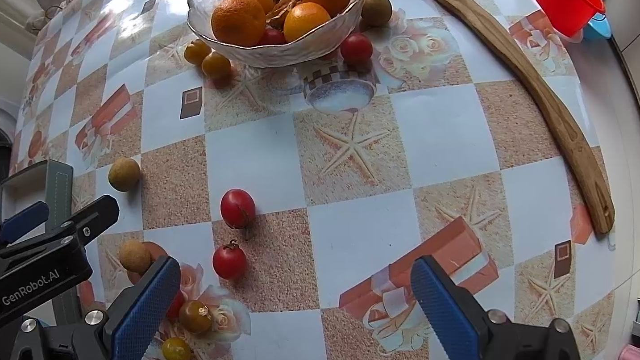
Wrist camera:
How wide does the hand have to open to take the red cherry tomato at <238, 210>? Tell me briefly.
22 millimeters
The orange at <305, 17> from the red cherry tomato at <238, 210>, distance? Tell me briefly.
Close to 130 millimeters.
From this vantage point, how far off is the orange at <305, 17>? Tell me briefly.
I'd estimate 154 millimeters.
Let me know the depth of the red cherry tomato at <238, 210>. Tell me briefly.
Somewhere near 164 millimeters.
